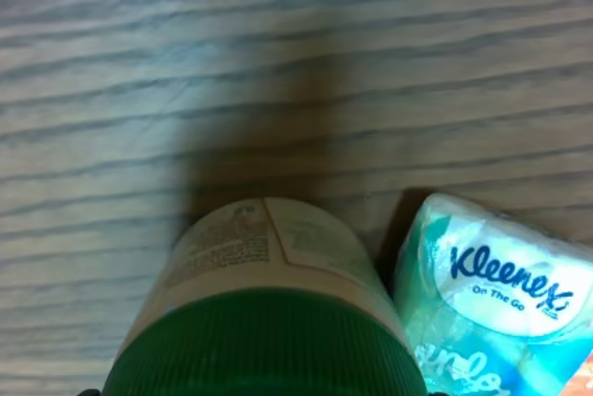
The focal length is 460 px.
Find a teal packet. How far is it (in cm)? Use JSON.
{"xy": [506, 294], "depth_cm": 12.0}
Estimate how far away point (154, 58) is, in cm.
11.9
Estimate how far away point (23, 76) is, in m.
0.121
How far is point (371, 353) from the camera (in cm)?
7.2
